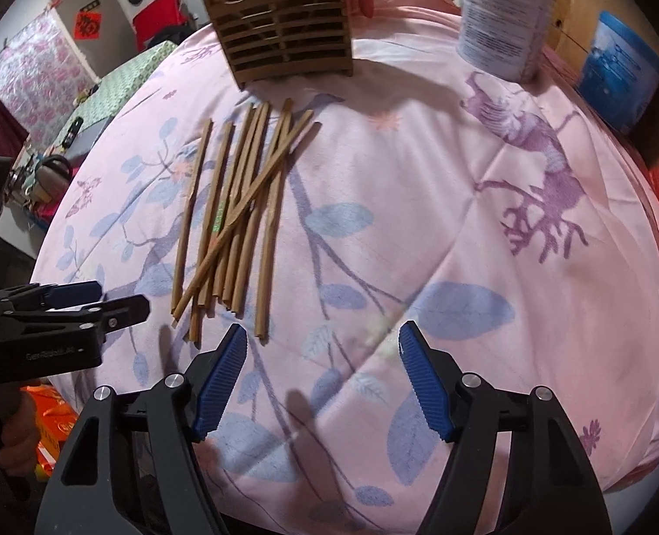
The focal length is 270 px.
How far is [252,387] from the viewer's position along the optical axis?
142 millimetres

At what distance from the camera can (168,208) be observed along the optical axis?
0.661 ft

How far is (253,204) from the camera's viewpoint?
190 millimetres

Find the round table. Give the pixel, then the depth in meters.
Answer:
(519,309), 0.135 meters

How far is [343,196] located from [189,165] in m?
0.156

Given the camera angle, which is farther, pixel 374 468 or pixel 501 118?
pixel 501 118

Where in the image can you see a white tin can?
(503, 26)

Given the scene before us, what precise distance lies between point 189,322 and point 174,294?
24mm

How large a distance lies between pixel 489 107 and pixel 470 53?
0.125m

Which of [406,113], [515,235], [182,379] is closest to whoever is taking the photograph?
[182,379]

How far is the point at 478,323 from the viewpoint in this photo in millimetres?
138

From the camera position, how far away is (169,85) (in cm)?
31.3

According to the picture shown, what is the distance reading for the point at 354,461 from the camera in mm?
116

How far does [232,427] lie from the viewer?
0.131 m

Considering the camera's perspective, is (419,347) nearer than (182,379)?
No

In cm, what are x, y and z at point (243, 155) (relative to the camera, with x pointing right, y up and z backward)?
(-7.4, 9.6, -20.8)

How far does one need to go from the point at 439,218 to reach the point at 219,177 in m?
0.176

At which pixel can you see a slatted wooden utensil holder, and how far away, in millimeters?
[284, 36], 196 millimeters

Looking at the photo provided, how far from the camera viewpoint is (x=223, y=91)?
0.264 m

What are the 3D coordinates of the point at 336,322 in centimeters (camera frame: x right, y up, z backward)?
(0.4, -3.1, -15.1)

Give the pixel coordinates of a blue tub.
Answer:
(619, 75)
